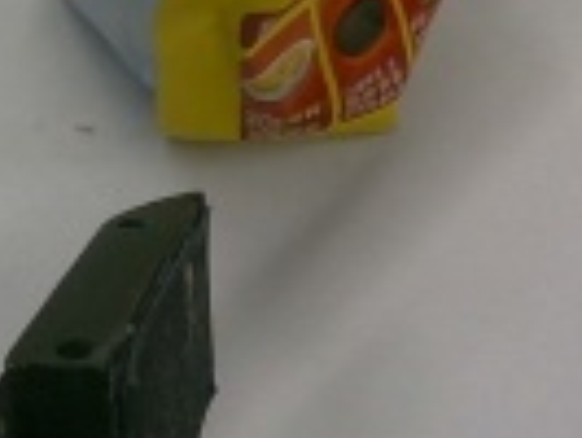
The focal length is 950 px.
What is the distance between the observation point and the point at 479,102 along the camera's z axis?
0.192 m

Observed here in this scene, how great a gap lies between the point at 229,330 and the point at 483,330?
0.045 m

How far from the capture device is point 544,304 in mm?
172

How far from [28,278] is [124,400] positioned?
3.65 inches

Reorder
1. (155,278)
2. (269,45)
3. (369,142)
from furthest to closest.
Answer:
1. (369,142)
2. (269,45)
3. (155,278)

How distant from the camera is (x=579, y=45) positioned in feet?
0.664

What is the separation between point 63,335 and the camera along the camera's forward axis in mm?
77

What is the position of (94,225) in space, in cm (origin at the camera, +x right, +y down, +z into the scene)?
(-3.4, 0.1, 16.9)

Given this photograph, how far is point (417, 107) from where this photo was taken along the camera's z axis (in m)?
0.189

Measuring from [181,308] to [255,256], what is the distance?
0.073 metres

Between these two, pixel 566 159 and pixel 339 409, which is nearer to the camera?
pixel 339 409

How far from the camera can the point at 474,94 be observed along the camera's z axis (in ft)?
0.633

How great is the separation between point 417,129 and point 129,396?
12.1cm

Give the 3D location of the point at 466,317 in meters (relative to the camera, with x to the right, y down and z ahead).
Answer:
(0.032, 0.018, 0.169)

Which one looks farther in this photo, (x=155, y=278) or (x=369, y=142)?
(x=369, y=142)

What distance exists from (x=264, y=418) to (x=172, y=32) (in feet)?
0.209

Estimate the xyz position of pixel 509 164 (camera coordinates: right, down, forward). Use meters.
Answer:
(0.043, -0.011, 0.186)

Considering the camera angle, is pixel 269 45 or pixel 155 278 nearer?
pixel 155 278

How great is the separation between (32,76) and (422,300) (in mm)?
83

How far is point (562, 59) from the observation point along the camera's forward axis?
0.200 m

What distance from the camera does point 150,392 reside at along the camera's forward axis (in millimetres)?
83

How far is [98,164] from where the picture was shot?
17.4 centimetres

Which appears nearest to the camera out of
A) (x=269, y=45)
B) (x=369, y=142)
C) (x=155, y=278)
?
(x=155, y=278)
